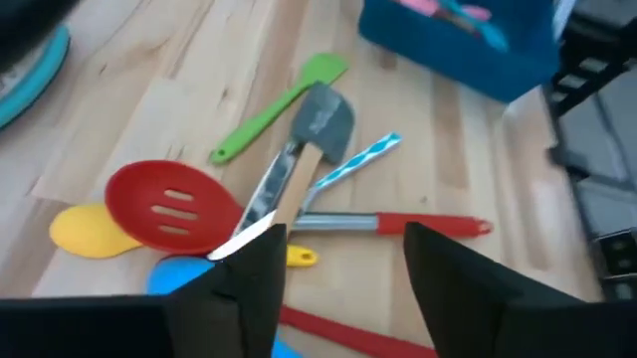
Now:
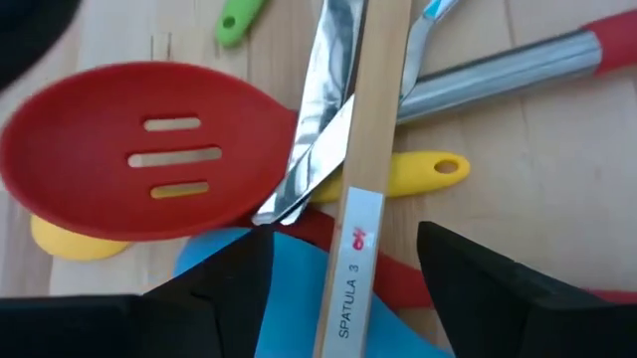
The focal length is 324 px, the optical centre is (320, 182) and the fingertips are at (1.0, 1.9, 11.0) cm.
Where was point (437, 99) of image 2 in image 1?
[312, 224]
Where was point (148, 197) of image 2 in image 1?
[158, 228]
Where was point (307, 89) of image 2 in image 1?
[255, 202]
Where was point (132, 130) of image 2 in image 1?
[159, 192]
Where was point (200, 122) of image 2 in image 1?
[192, 198]
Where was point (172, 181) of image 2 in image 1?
[171, 224]
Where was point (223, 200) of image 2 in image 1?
[194, 241]
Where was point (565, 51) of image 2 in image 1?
[366, 220]
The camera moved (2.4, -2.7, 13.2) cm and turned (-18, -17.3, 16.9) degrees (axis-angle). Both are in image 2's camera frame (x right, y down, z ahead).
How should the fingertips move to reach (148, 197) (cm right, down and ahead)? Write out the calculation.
Match in image 1: (158, 228)
Lens distortion: small
Without the rotation = (158, 228) rotated by (18, 17.3, -16.9) degrees = (271, 154)
Parallax in x = 271 - 148 = 123 px
Pixels from centre = 271 - 320 = -49 px
Depth = (focal length * move right - pixels from centre * move ahead) / parallax = (324 * 2.4 - (-49) * 13.2) / 123 = (777.6 - (-646.8)) / 123 = 1424.4 / 123 = 11.6 cm
Right of the camera = (x - centre x) * depth / focal length = (148 - 320) * 11.6 / 324 = -6.2 cm
Down from the camera = (y - centre y) * depth / focal length = (197 - 182) * 11.6 / 324 = 0.5 cm
From the fingertips = (right, down, depth) - fingertips = (-6.2, 0.5, 11.6) - (1.0, 1.9, 11.0) = (-7.2, -1.4, 0.6) cm
If I closed now, would that point be between the fingertips? no
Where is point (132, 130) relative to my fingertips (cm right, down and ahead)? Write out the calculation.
Match in image 1: (159, 192)
Lens distortion: small
Without the rotation = (159, 192) rotated by (18, 17.3, -16.9) degrees = (260, 123)
Parallax in x = 260 - 132 = 128 px
Pixels from centre = 260 - 320 = -60 px
Depth = (focal length * move right - pixels from centre * move ahead) / parallax = (324 * 2.4 - (-60) * 13.2) / 128 = (777.6 - (-792)) / 128 = 1569.6 / 128 = 12.3 cm
Right of the camera = (x - centre x) * depth / focal length = (132 - 320) * 12.3 / 324 = -7.1 cm
Down from the camera = (y - centre y) * depth / focal length = (130 - 182) * 12.3 / 324 = -2.0 cm
From the fingertips = (right, down, depth) - fingertips = (-7.1, -2.0, 12.3) - (1.0, 1.9, 11.0) = (-8.1, -3.9, 1.3) cm
If I closed now, would that point be between the fingertips? no
